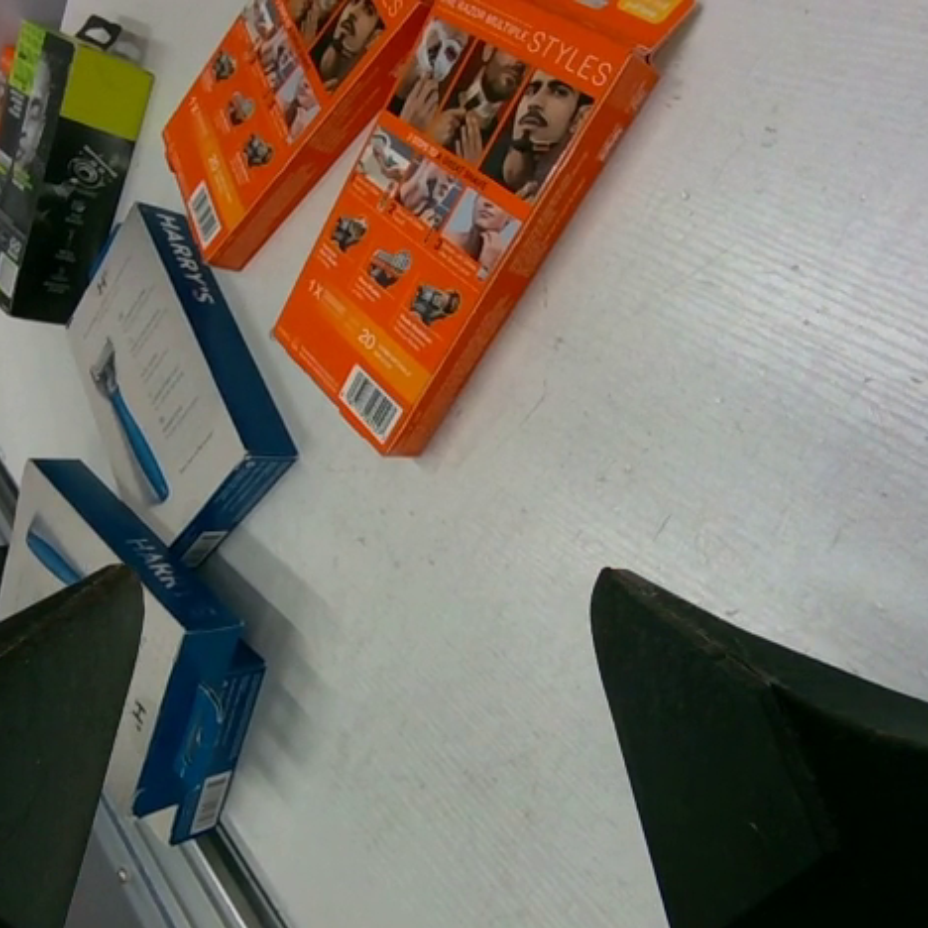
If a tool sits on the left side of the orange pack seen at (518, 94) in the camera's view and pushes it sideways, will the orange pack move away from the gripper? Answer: yes
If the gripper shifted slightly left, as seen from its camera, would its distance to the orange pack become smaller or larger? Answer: larger
